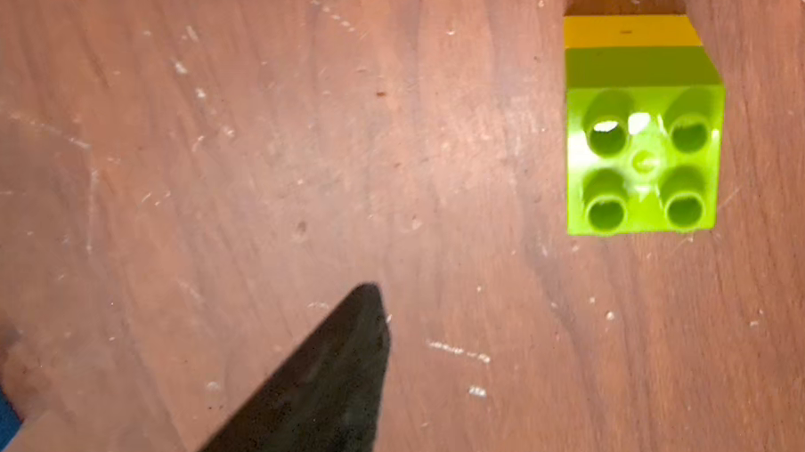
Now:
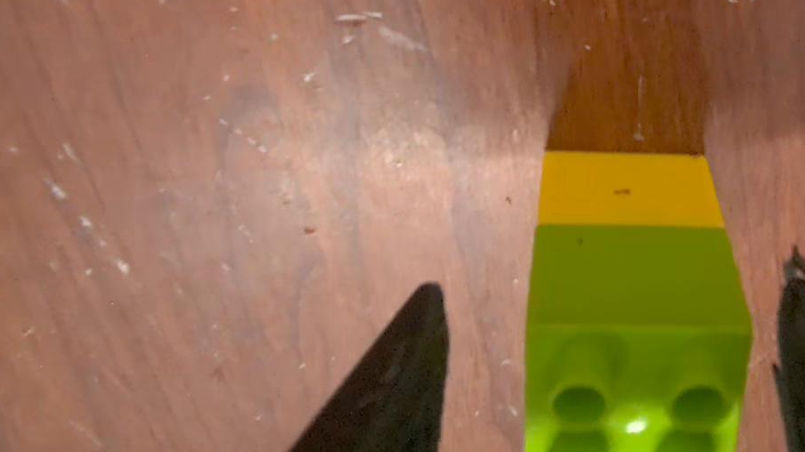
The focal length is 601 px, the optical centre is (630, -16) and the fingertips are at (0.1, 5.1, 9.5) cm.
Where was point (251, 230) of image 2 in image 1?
[333, 94]
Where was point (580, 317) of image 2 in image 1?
[602, 83]
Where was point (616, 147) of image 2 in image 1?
[619, 10]
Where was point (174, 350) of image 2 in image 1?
[266, 206]
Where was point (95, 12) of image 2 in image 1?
out of view
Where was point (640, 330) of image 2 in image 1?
[645, 89]
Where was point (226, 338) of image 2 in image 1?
[309, 193]
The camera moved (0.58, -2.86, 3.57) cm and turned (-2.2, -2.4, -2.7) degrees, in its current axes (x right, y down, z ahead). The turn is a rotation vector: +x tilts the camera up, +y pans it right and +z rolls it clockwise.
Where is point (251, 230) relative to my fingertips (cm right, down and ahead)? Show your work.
Match in image 1: (333, 94)
Lens distortion: small
With the camera's turn undone = (333, 94) rotated by (2.2, 2.4, 2.7) degrees = (361, 55)
Shift in y = 55 - 230 = -175 px
Pixels from centre = 55 - (-16) = 71 px
Depth = (focal length * move down - pixels from centre * move ahead) / shift = (601 * (-2.86) - 71 * 3.57) / (-175) = (-1718.86 - 253.47) / (-175) = -1972.33 / (-175) = 11.3 cm
Right of the camera ~ -7.1 cm
Down from the camera ~ 4.3 cm
Offset = (right, down, depth) - fingertips = (-7.1, 4.3, 11.3) - (0.1, 5.1, 9.5) = (-7.2, -0.8, 1.8) cm
Between the fingers? no
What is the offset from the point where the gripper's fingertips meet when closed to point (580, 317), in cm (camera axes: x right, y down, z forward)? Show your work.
Match in image 1: (602, 83)
Lens distortion: small
With the camera's turn undone = (602, 83) rotated by (2.2, 2.4, 2.7) degrees = (623, 59)
Shift in y = 59 - 317 = -258 px
Pixels from centre = 59 - (-16) = 75 px
Depth = (focal length * move down - pixels from centre * move ahead) / shift = (601 * (-2.86) - 75 * 3.57) / (-258) = (-1718.86 - 267.75) / (-258) = -1986.61 / (-258) = 7.7 cm
Right of the camera ~ -0.6 cm
Down from the camera ~ 4.0 cm
Offset = (right, down, depth) - fingertips = (-0.6, 4.0, 7.7) - (0.1, 5.1, 9.5) = (-0.7, -1.1, -1.8) cm
Between the fingers? maybe
